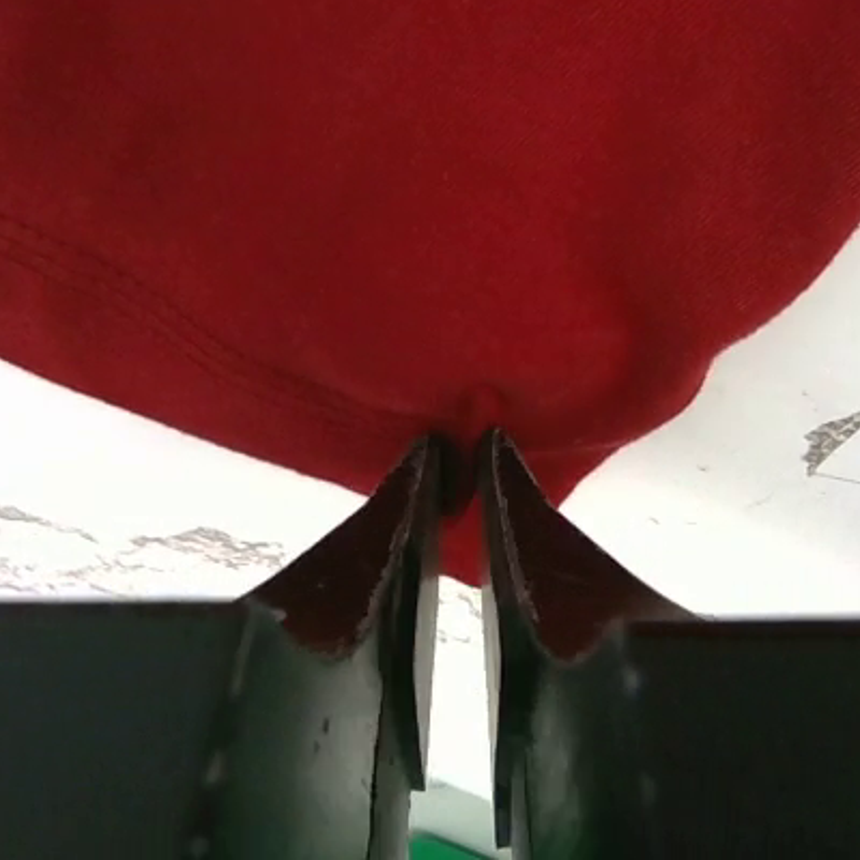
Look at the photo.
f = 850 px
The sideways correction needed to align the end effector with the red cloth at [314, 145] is 0.8 inches to the left.
